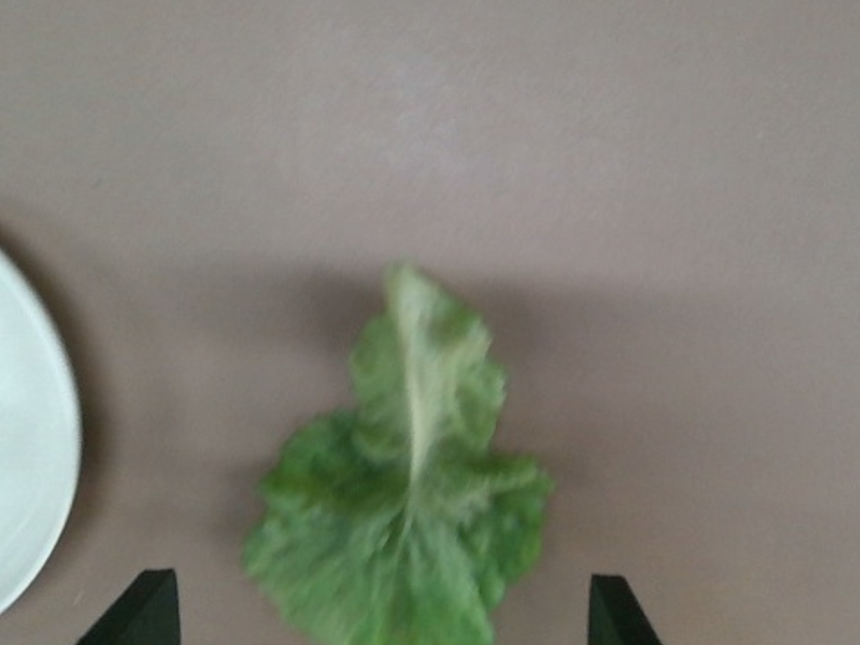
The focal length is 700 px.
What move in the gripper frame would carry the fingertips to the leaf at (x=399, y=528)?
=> 0.3 cm left, then 2.9 cm down, then 11.2 cm forward
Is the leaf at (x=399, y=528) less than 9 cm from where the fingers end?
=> no
